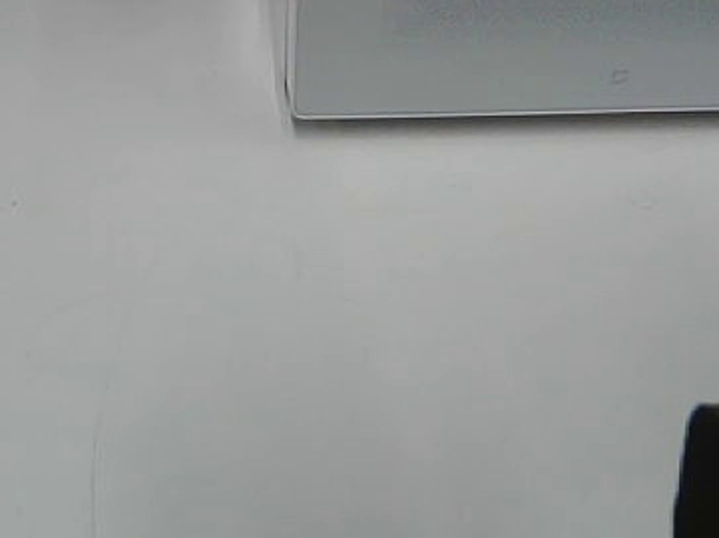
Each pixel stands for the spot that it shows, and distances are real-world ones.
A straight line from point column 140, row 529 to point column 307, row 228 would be 180 mm long.
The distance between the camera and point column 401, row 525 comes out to 395 mm.
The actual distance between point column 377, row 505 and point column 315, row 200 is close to 177 mm.
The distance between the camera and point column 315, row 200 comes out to 514 mm.
